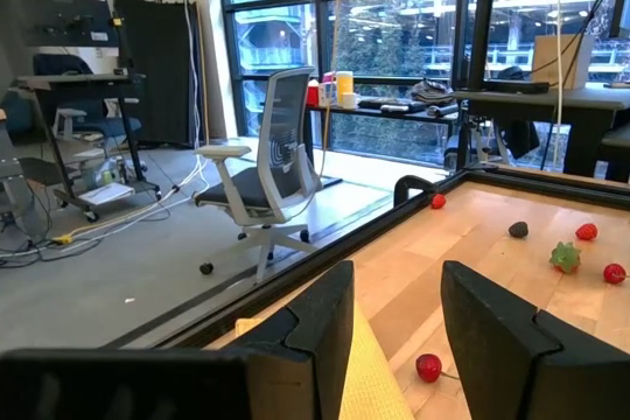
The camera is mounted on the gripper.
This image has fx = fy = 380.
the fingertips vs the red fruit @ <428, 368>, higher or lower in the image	Higher.
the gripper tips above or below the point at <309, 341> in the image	Above.
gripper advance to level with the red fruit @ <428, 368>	0.15 m.
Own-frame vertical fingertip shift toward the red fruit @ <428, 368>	Down.
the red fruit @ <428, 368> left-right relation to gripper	Right.
